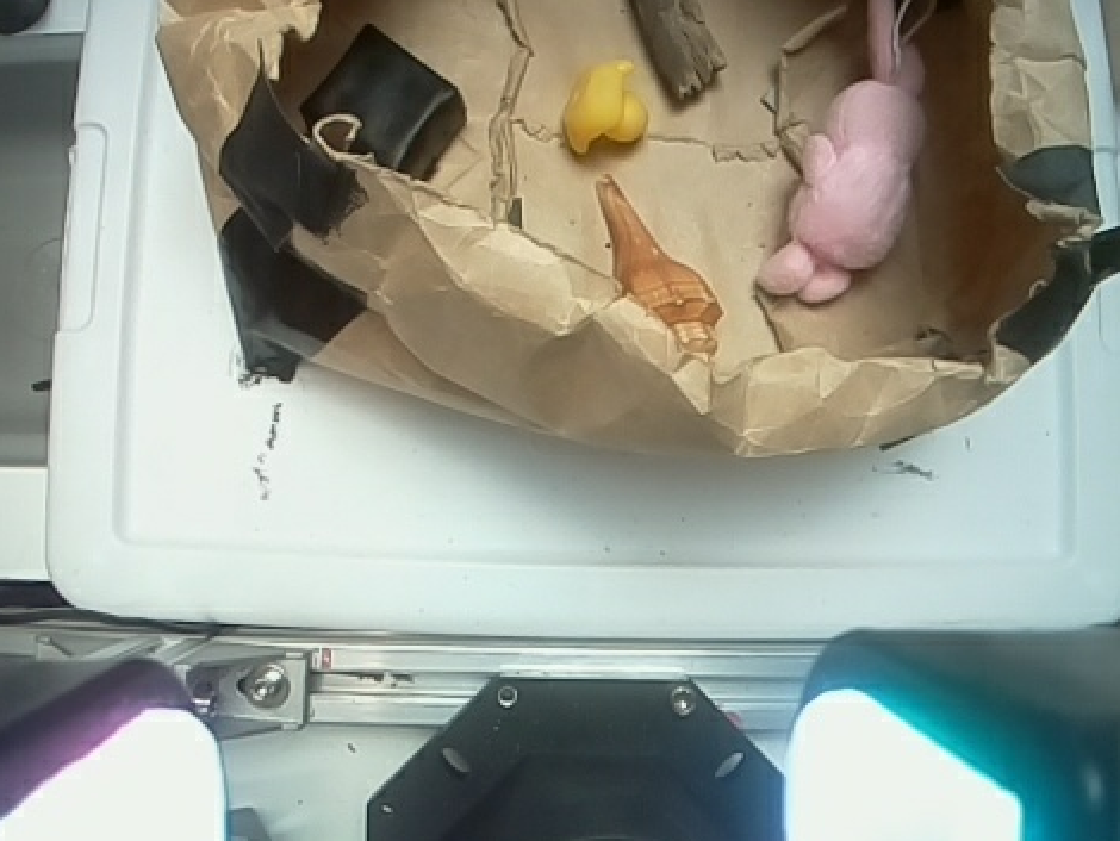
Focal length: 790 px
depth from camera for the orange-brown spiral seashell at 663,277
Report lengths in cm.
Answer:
27.5
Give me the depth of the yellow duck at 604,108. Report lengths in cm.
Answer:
28.1
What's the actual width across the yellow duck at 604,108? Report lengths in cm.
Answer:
3.0
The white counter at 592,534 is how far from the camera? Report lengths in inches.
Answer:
11.3
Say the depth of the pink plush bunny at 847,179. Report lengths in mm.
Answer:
258
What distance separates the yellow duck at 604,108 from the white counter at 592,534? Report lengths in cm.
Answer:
15.4
